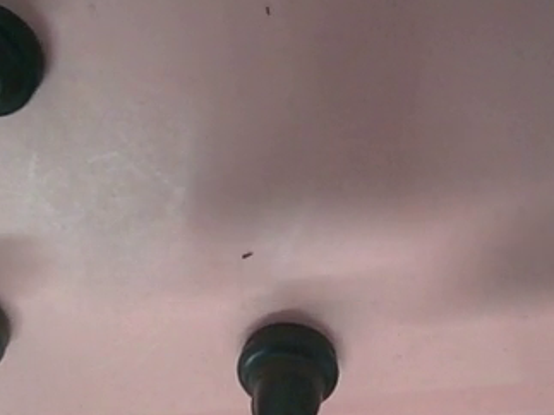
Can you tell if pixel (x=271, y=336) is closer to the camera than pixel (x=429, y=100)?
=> no
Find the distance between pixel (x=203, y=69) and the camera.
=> 0.095 metres
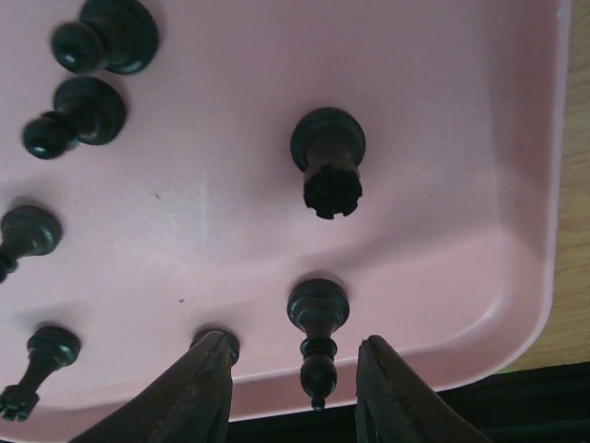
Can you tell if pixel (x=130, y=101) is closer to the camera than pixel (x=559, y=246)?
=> yes
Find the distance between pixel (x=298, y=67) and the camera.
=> 0.083 metres
